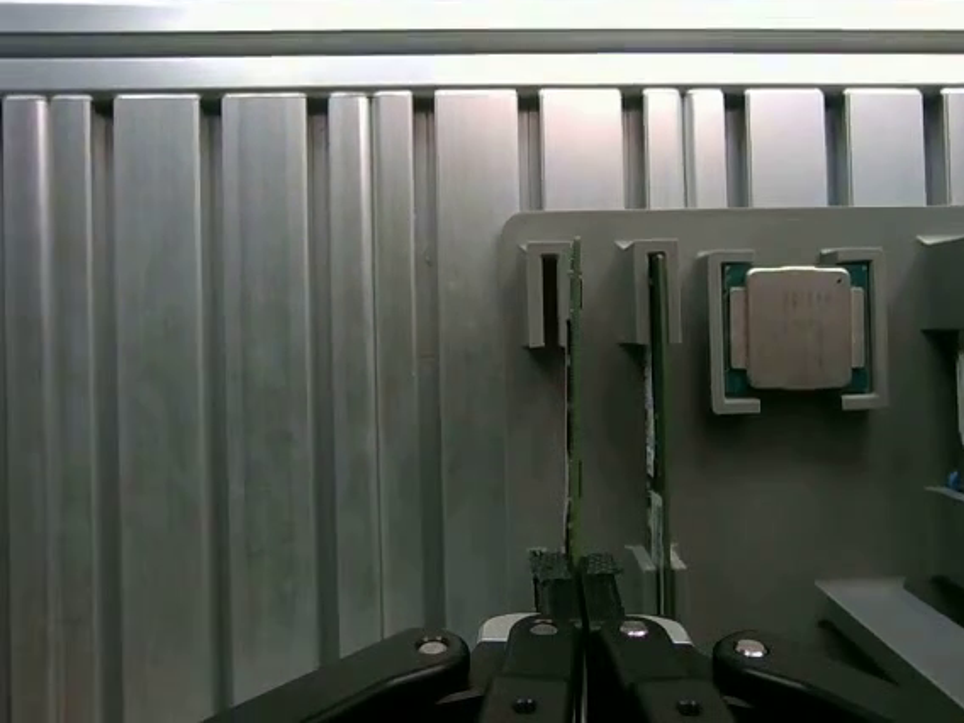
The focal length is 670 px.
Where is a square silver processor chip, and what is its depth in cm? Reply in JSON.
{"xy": [798, 314], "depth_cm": 23.4}
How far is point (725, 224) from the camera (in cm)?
24.9
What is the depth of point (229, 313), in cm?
24.6
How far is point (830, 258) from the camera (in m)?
0.243
